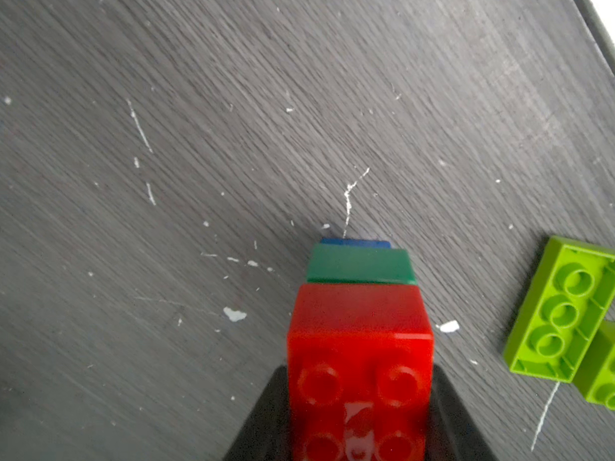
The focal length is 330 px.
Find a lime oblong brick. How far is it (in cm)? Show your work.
Position in the image: (580, 274)
Edges: (525, 295), (598, 326)
Span in pixels = sqrt((598 - 525)^2 + (326 - 295)^2) = 79 px
True span ≈ 3.5 cm
Distance from the camera = focal length * true span / span in pixels = 330 * 3.5 / 79 = 14.6 cm
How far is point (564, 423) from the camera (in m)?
0.186
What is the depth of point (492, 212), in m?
0.150
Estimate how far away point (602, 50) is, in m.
0.132
